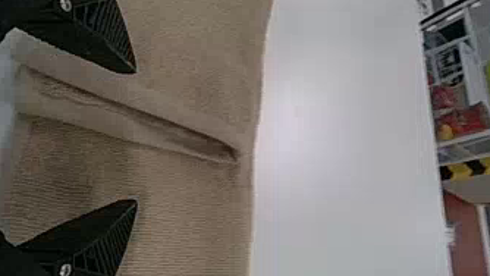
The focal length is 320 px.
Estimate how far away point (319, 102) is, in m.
0.370
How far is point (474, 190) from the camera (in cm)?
226.2
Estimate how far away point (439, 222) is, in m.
0.462
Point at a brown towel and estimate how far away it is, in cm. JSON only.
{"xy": [141, 137], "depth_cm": 21.7}
